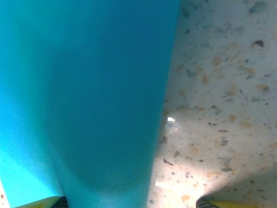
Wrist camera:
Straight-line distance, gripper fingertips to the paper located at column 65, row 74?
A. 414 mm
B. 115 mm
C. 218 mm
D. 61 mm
D.

